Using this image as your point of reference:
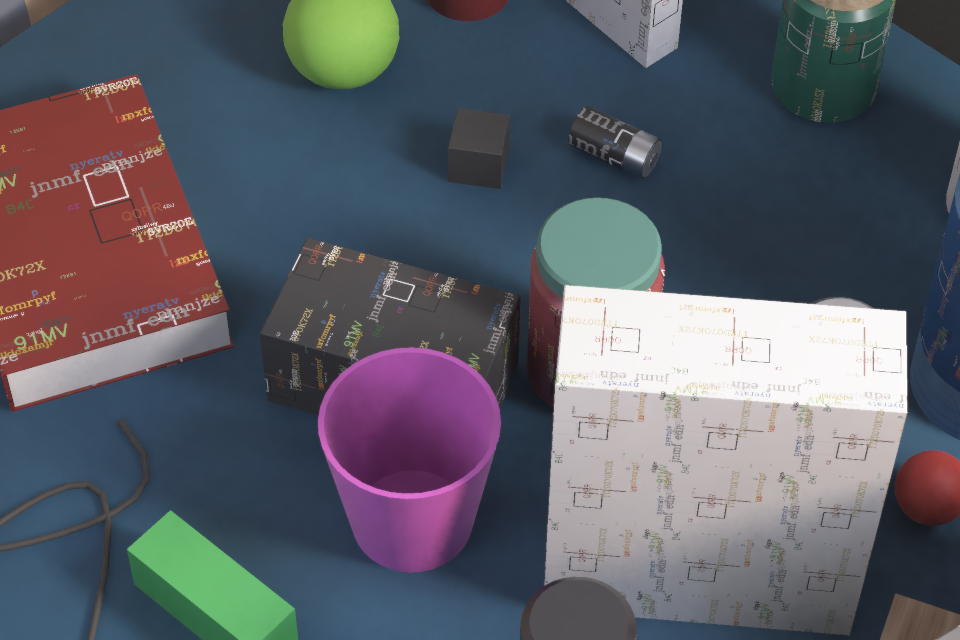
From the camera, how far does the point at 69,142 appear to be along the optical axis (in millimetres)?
1412

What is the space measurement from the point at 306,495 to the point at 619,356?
262 millimetres

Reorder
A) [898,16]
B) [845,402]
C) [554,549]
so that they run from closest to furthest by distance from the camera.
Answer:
[845,402] → [554,549] → [898,16]

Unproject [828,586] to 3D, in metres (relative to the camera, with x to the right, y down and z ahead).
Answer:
(0.175, 0.134, 1.224)

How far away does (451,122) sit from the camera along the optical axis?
147.0 cm

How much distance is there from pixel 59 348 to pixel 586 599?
0.363 meters

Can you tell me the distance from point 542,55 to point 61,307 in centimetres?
35.0

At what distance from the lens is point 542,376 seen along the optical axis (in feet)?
4.345

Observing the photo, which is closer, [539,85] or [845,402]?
[845,402]

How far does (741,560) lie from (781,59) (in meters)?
0.367

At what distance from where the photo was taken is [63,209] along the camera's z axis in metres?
1.382

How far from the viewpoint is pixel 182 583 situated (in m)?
1.237

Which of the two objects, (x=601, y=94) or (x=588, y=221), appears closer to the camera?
(x=588, y=221)

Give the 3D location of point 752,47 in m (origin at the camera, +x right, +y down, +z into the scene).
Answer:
(0.168, -0.168, 1.508)

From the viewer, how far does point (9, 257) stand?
1361 millimetres

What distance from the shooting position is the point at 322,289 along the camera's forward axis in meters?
1.313

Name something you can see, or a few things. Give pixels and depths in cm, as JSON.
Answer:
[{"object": "cup", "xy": [408, 449], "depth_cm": 130.4}, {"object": "ball", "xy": [929, 487], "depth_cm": 127.3}]

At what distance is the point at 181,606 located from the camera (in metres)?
1.246
